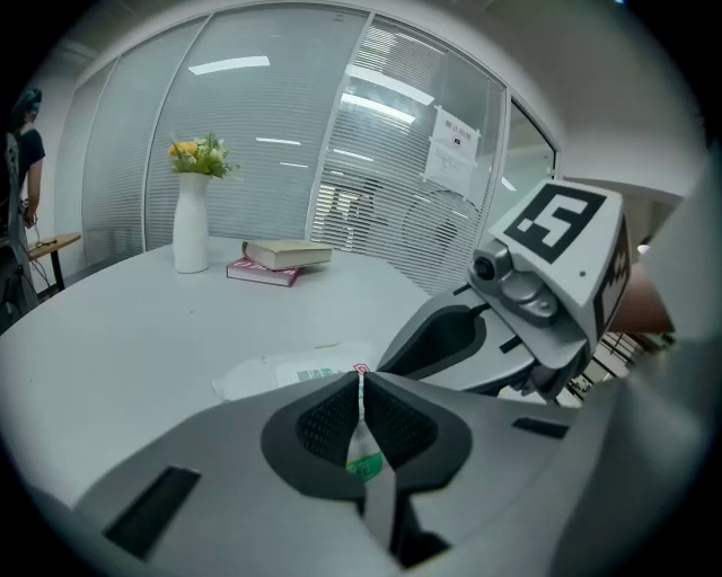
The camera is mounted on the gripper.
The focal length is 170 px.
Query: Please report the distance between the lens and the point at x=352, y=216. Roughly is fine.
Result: 85 centimetres.
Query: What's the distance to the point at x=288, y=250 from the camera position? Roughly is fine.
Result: 38 centimetres.
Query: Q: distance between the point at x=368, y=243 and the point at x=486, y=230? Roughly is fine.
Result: 89 centimetres.
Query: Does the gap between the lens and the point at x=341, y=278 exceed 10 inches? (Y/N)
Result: Y.
